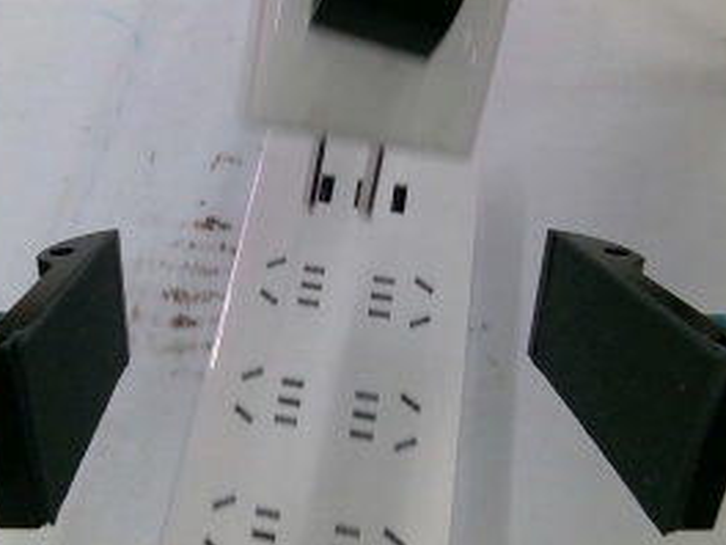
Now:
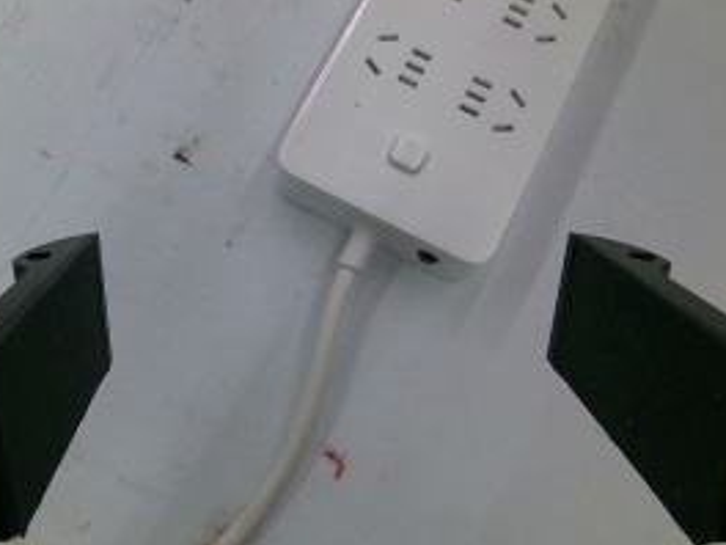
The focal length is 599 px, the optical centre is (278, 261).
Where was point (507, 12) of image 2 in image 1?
[351, 422]
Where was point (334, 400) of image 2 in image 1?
out of view
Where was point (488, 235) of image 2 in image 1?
out of view
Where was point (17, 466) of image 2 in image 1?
on the gripper
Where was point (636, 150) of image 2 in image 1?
[558, 509]
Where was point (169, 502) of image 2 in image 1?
out of view
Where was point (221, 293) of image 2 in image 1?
out of view
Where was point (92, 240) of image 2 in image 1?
on the gripper
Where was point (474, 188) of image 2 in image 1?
out of view
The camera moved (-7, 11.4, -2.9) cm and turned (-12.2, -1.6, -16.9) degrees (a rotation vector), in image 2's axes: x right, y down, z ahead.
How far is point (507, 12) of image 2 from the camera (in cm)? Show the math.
In image 1: (351, 422)
Lens distortion: small
Corrected for the turn = (351, 422) rotated by (12.2, 1.6, 16.9) degrees = (335, 309)
Parallax in y = 309 - 12 = 297 px
Pixels from centre = 309 - 261 = 48 px
Depth = (focal length * move down - pixels from centre * move ahead) / parallax = (599 * 11.4 - 48 * (-2.9)) / 297 = (6828.6 - (-139.2)) / 297 = 6967.8 / 297 = 23.5 cm
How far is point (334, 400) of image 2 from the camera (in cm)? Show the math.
In image 1: out of view, so can't triangulate
Depth by eye ≈ 22.8 cm
